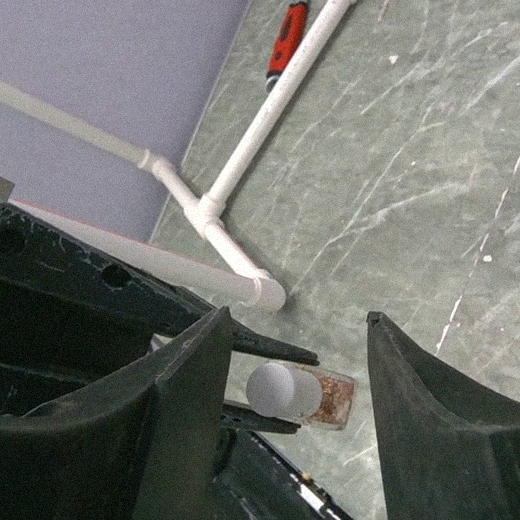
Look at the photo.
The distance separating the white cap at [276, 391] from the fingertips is 28 millimetres.
